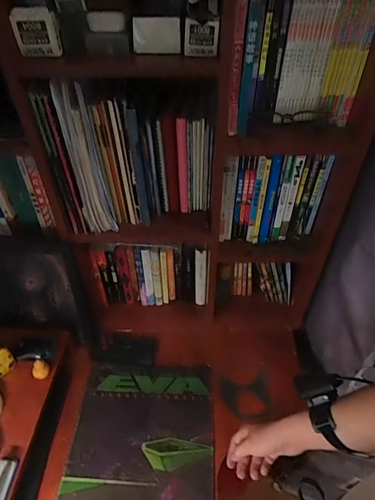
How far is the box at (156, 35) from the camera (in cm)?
51.3
